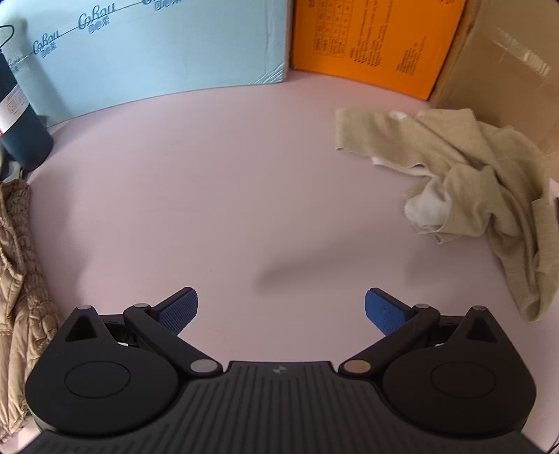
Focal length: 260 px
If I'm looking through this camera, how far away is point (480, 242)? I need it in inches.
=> approximately 8 in
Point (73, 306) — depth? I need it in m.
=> approximately 0.16 m
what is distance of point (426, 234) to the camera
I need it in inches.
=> approximately 8 in
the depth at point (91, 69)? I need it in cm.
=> approximately 21 cm
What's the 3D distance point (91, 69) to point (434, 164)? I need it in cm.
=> approximately 41 cm
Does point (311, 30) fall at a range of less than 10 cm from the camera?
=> nope
